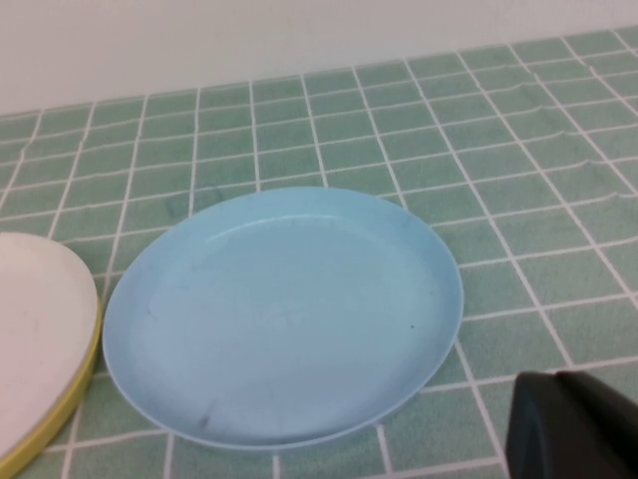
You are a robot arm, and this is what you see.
| the light blue plate at (x=291, y=313) width (real) | 7.5 inches |
